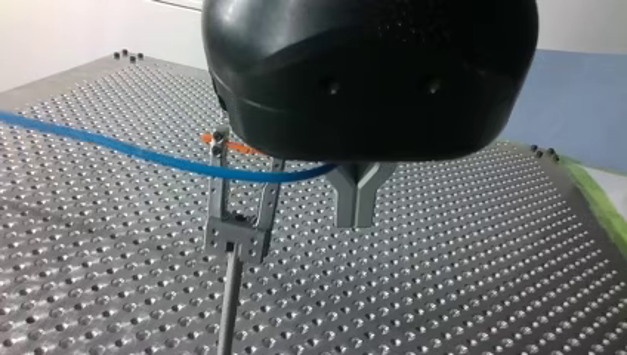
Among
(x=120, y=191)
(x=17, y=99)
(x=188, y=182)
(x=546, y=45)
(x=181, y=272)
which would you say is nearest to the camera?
(x=181, y=272)

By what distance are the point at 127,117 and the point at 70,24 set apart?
2.718ft

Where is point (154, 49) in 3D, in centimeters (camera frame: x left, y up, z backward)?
(42.1, 36.5, -115.9)

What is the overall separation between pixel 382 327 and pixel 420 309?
0.143ft

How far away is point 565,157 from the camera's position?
808 mm

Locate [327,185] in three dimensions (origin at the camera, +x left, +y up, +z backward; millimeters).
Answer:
(-11, 7, -534)

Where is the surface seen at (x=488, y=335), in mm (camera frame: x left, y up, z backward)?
(-137, -115, -362)

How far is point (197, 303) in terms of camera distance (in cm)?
33.5

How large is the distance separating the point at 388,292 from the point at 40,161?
36.9cm

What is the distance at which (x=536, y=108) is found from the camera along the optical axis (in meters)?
1.060

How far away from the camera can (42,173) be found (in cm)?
44.2

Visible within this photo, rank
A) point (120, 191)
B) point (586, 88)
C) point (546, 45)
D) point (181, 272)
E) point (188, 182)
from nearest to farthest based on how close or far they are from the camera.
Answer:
point (181, 272)
point (120, 191)
point (188, 182)
point (586, 88)
point (546, 45)

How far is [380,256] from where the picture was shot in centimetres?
42.7

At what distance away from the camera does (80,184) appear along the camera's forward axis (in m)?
0.440

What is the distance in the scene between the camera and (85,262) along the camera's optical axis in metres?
0.347

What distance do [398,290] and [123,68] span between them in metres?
0.622

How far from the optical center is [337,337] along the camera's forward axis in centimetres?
32.8

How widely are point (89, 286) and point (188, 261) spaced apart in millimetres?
75

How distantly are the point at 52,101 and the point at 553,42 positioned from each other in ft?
3.663

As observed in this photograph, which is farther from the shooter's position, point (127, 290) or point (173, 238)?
point (173, 238)

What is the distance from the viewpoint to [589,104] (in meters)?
1.010

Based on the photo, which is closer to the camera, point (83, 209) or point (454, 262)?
point (83, 209)

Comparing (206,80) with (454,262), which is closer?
(454,262)
